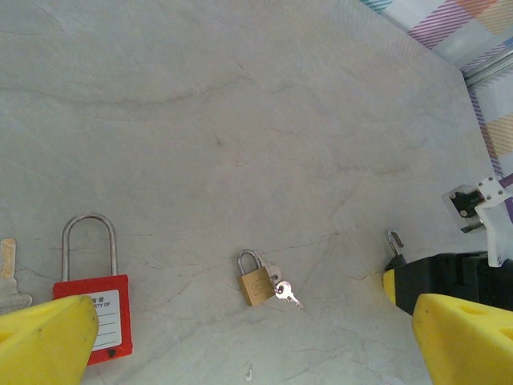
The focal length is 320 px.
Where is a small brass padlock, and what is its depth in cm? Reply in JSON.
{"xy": [255, 284], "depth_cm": 24.5}
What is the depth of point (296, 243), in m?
0.293
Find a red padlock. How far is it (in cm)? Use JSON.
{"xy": [107, 292], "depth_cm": 18.0}
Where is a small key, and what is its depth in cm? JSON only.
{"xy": [284, 289], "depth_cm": 26.7}
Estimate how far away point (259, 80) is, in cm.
33.7
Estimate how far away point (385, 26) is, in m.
0.566
